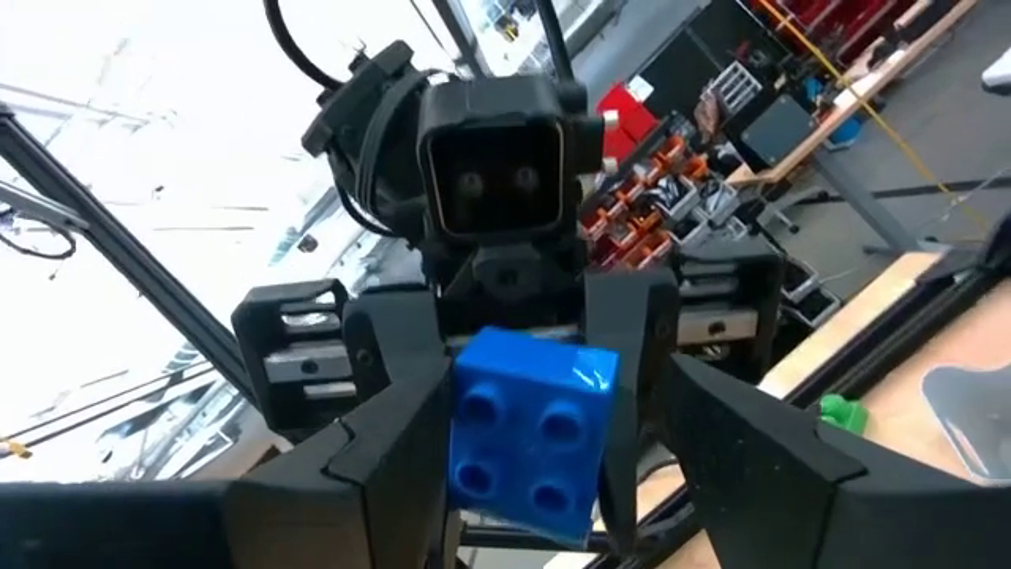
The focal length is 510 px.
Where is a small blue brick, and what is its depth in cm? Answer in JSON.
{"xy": [534, 389], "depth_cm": 10.0}
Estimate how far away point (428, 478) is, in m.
0.08
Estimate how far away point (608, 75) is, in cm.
461.9
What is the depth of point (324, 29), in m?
3.16
